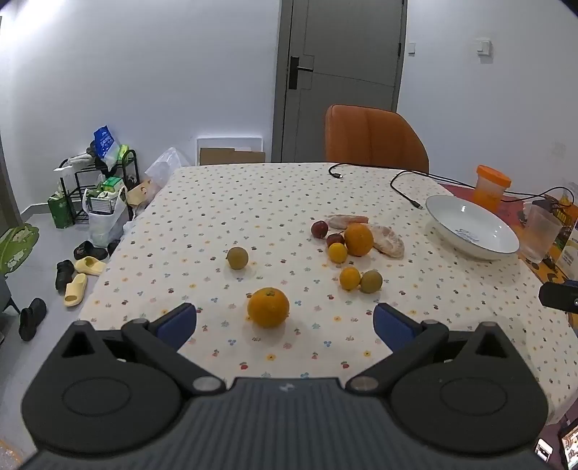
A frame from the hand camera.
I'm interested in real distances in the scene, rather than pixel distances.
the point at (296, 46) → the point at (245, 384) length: 1909 millimeters
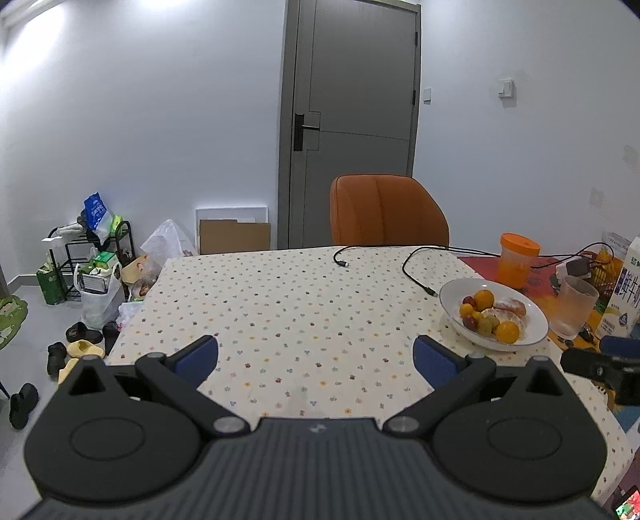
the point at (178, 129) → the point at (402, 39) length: 1573 millimeters
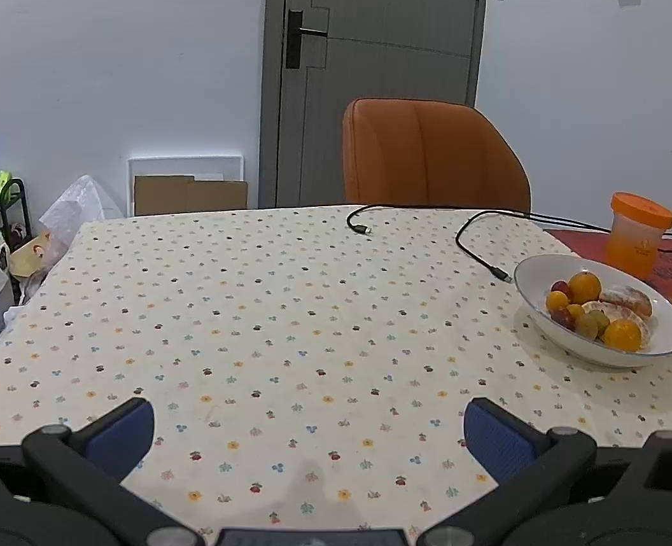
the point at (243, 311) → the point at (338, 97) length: 1548 millimeters
